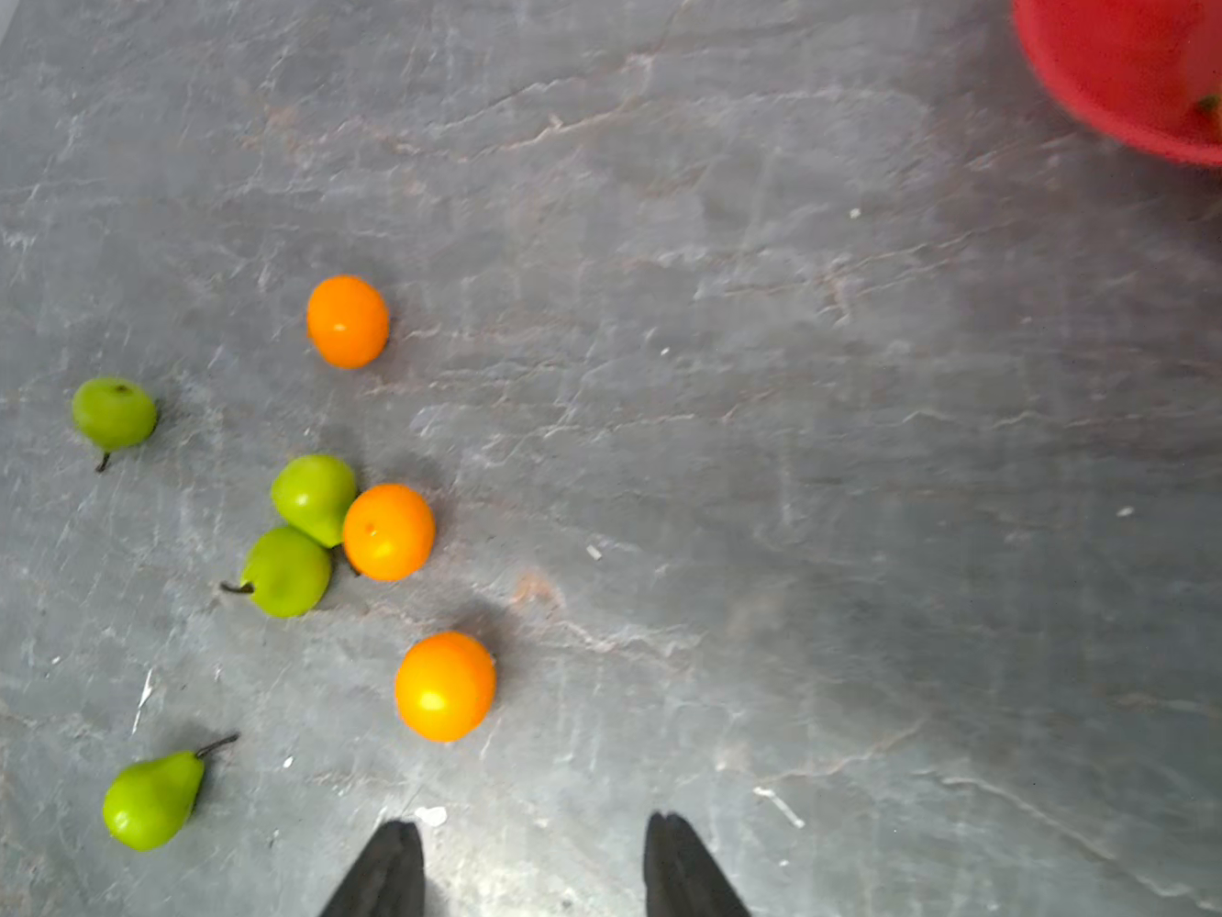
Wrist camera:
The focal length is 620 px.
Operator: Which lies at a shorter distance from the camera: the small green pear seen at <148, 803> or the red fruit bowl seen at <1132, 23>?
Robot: The red fruit bowl is in front.
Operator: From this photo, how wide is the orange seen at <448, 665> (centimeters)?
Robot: 3.2 cm
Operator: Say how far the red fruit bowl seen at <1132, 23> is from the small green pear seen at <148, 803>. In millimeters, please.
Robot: It's about 391 mm.
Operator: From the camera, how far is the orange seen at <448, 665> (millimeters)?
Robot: 201 mm, roughly.
